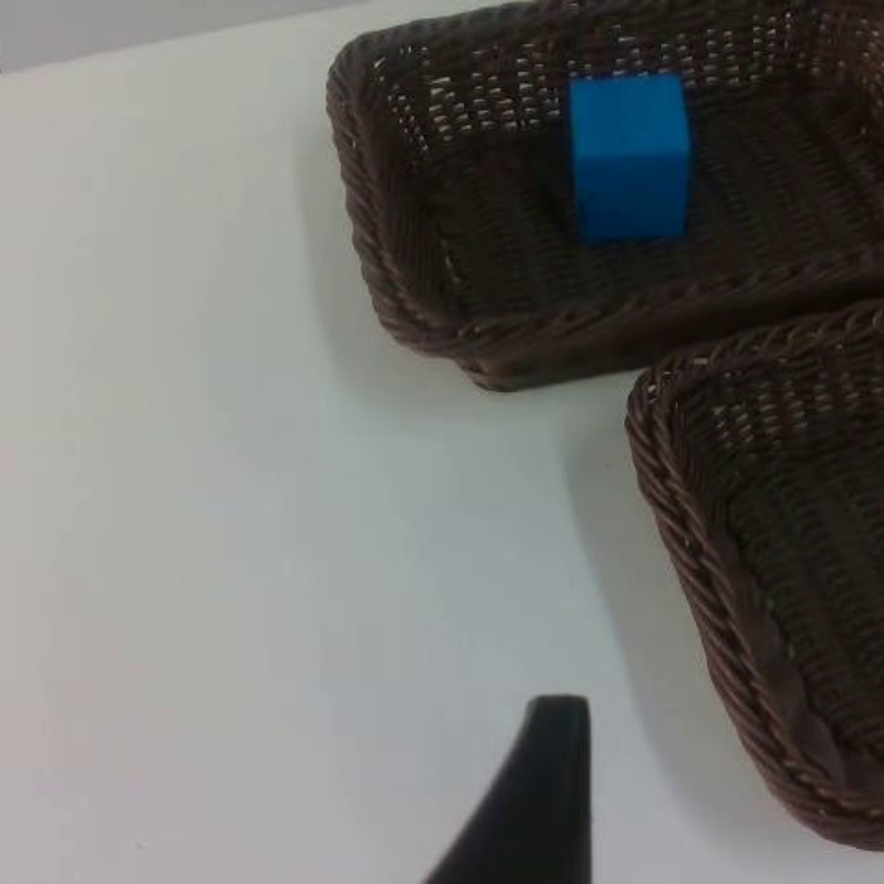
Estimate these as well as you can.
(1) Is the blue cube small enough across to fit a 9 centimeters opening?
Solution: Yes
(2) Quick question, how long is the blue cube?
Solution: Around 6.9 centimeters, longest side.
